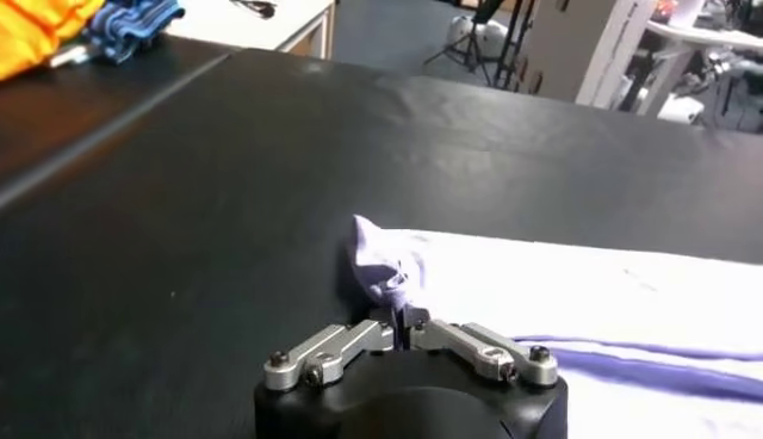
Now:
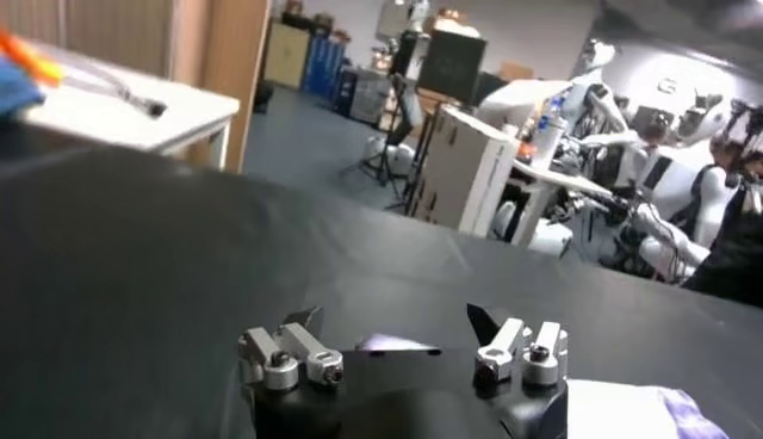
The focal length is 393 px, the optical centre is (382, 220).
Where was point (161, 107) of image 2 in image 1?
[271, 7]
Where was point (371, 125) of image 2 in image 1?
[453, 3]
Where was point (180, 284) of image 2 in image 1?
[354, 171]
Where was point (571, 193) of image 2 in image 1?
[714, 56]
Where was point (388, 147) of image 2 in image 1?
[476, 26]
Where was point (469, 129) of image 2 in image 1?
out of view
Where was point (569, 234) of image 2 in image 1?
[699, 108]
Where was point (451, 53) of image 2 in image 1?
out of view
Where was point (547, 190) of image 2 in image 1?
[687, 53]
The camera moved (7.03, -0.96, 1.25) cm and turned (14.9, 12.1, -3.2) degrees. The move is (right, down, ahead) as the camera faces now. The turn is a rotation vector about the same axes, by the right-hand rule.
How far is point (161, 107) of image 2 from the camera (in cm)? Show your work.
Same point in image 1: (271, 7)
Lens distortion: small
Without the rotation = (271, 7) rotated by (-14.9, -12.1, 3.2) degrees = (201, 107)
Parallax in x = 201 − 161 = 40 px
Pixels from centre = 201 − 382 = -181 px
Depth = (focal length × move right − pixels from centre × move ahead) / parallax = (393 × 7.03 − (-181) × 1.25) / 40 = (2762.79 − (-226.25)) / 40 = 2989.04 / 40 = 74.7 cm
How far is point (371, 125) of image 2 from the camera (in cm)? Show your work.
Same point in image 1: (453, 3)
Lens distortion: small
Without the rotation = (453, 3) rotated by (-14.9, -12.1, 3.2) degrees = (374, 126)
Parallax in x = 374 − 371 = 3 px, too small to triangulate
Depth ≈ 610.3 cm
